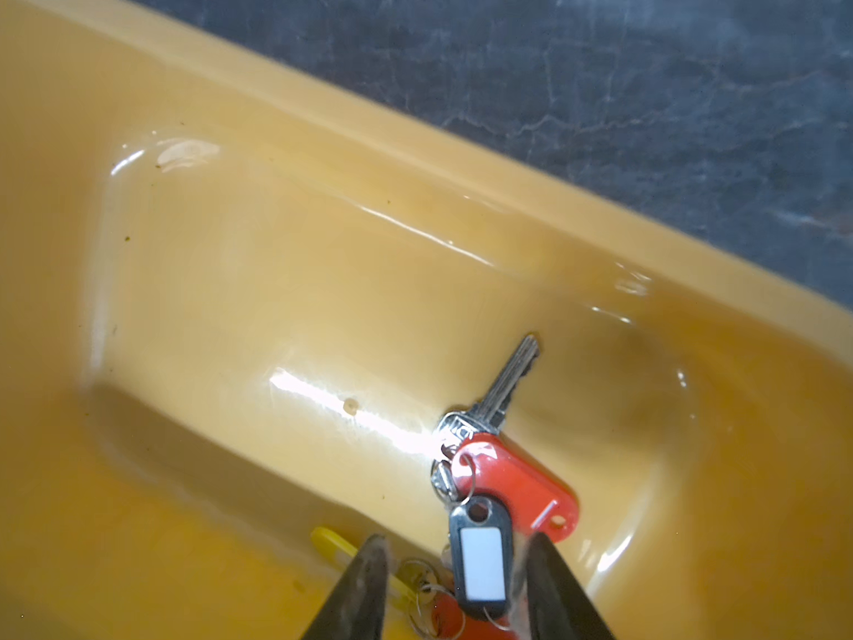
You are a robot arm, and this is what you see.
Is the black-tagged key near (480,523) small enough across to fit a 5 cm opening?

yes

